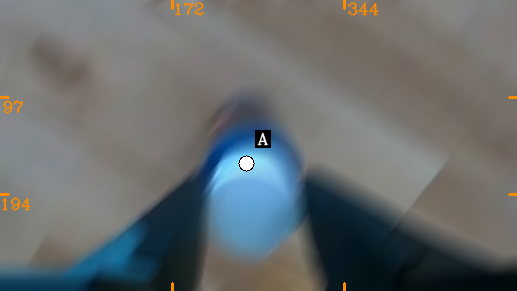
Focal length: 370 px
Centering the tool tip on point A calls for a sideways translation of 5 mm to the left.
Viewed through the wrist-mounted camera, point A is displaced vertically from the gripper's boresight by 9 mm up.
